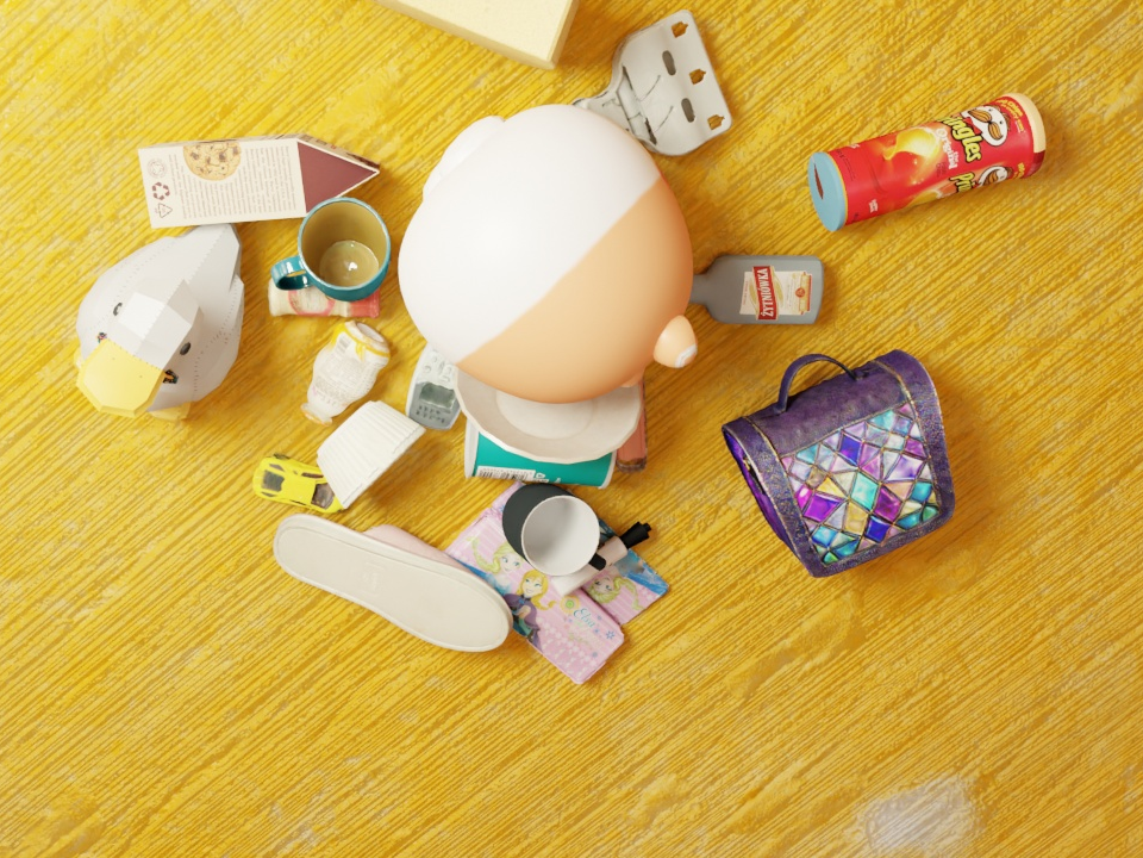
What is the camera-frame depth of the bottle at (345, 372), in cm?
111.0
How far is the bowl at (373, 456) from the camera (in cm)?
111.7
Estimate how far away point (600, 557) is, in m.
1.200
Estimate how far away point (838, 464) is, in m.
1.111
